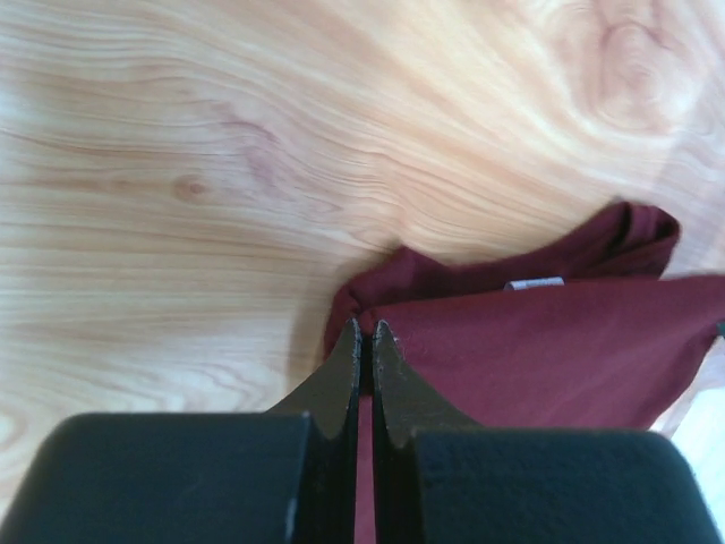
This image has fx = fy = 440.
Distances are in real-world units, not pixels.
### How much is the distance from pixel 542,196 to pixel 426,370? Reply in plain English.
Best guess: 9.7 cm.

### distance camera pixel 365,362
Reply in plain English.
That's 11.1 cm.

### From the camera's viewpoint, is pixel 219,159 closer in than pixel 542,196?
Yes

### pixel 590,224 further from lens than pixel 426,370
Yes

